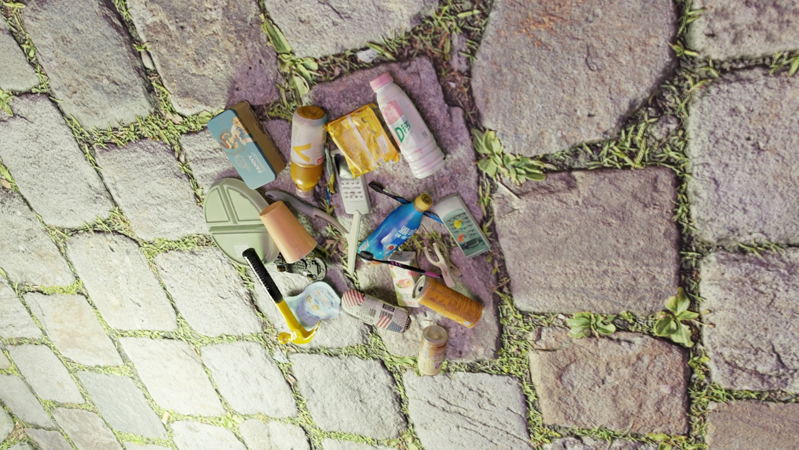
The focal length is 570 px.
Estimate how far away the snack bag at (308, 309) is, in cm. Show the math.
Opposite edges: (293, 315), (336, 294)
Real size parallel to the image plane ≈ 11.9 cm
Size in pixels = √((336 − 293)² + (315 − 294)²) = 48 px
Depth = focal length × real size / size in pixels = 570 × 11.9 / 48 = 141.3 cm
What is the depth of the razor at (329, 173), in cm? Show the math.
Opposite edges: (329, 144), (330, 205)
Real size parallel to the image plane ≈ 12.2 cm
Size in pixels = √((330 − 329)² + (205 − 144)²) = 61 px
Depth = focal length × real size / size in pixels = 570 × 12.2 / 61 = 114.0 cm
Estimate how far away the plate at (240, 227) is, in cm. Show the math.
Opposite edges: (240, 180), (240, 265)
Real size parallel to the image plane ≈ 19.7 cm
Size in pixels = 265 − 180 = 85 px
Depth = focal length × real size / size in pixels = 570 × 19.7 / 85 = 132.1 cm
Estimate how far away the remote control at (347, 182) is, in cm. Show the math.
Opposite edges: (336, 148), (353, 214)
Real size parallel to the image plane ≈ 13.9 cm
Size in pixels = √((353 − 336)² + (214 − 148)²) = 68 px
Depth = focal length × real size / size in pixels = 570 × 13.9 / 68 = 116.5 cm
